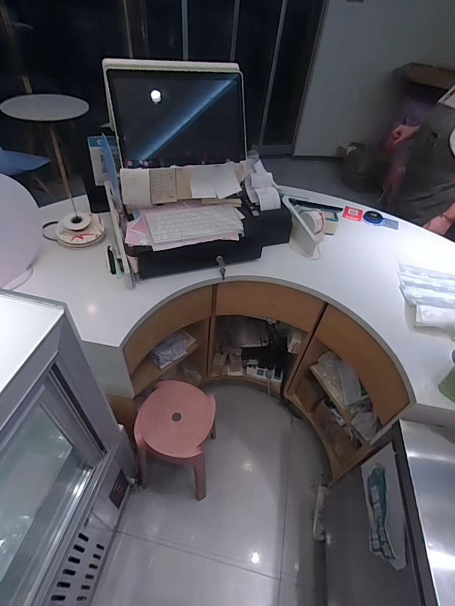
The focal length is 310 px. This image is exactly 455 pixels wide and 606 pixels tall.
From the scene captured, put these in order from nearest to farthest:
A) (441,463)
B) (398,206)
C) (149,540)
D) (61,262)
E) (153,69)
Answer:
1. (441,463)
2. (153,69)
3. (61,262)
4. (149,540)
5. (398,206)

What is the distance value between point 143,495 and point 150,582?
274mm

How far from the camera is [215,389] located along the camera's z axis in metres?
1.552

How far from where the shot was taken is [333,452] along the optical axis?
1.258 metres

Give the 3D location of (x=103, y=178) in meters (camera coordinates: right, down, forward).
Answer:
(-0.463, -0.466, 1.154)

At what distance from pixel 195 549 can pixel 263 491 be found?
0.331 meters

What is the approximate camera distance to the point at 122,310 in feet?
3.692

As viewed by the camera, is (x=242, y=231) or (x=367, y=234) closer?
(x=242, y=231)

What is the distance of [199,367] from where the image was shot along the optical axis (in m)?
1.494

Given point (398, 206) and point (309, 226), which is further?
point (398, 206)

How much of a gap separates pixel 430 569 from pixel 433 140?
1391 mm

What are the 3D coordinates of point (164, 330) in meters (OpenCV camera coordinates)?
(-0.218, 0.095, 1.059)

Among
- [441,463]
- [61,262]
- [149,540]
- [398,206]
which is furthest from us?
[398,206]

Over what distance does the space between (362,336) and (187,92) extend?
0.883m

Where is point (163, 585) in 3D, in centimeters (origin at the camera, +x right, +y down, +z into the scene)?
(-22.3, 98.8, 107.7)

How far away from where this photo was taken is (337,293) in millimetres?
1026

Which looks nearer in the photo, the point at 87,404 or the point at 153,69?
the point at 87,404

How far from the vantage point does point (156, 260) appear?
3.161 feet

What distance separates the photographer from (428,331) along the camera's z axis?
0.913 metres

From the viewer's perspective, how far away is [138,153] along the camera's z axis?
0.883 metres

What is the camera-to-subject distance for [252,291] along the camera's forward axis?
44.66 inches

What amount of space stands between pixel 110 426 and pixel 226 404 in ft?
2.466

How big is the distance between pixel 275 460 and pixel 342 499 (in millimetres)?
314
